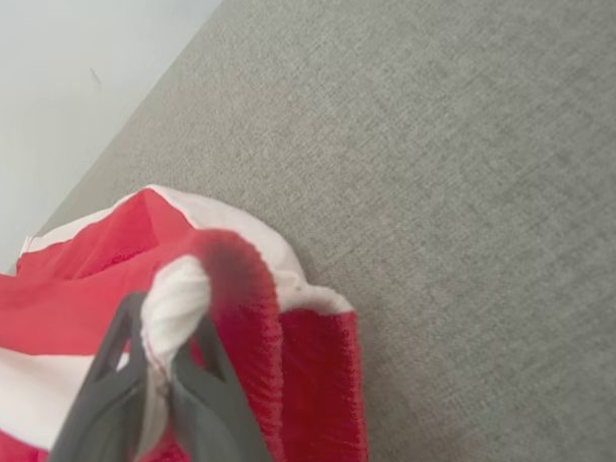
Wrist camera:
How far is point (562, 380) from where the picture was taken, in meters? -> It's roughly 0.115 meters from the lens.
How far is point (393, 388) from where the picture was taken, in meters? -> It's roughly 0.134 meters from the lens.
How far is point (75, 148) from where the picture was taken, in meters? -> It's roughly 0.533 meters from the lens.
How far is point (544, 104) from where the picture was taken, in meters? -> It's roughly 0.148 meters from the lens.
